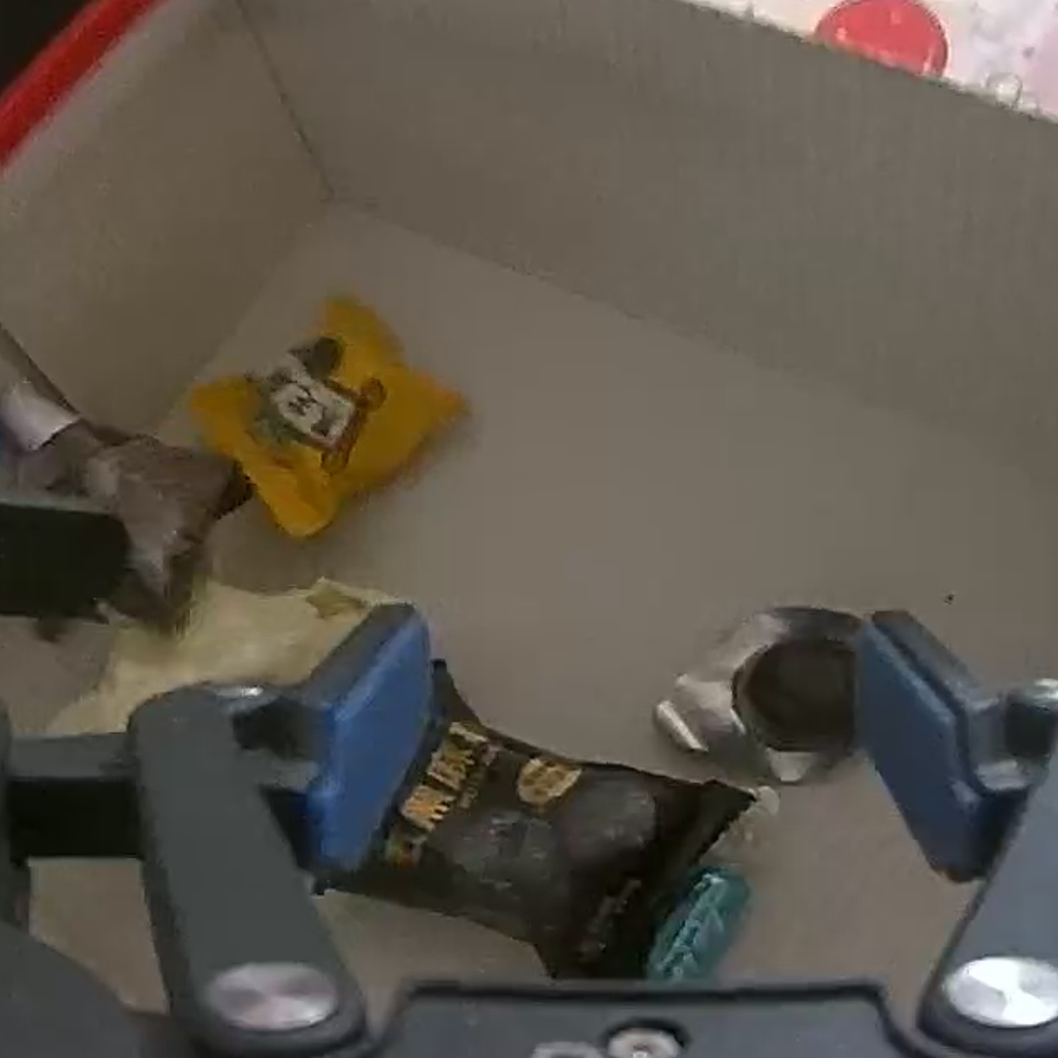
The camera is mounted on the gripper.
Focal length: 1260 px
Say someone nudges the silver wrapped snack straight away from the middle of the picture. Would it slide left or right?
right
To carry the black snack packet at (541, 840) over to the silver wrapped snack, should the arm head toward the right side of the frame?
yes
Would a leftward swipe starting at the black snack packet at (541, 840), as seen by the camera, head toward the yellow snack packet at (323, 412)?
yes
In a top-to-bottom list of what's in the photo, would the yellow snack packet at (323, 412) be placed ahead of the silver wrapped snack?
yes
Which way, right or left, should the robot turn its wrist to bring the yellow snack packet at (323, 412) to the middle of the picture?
left
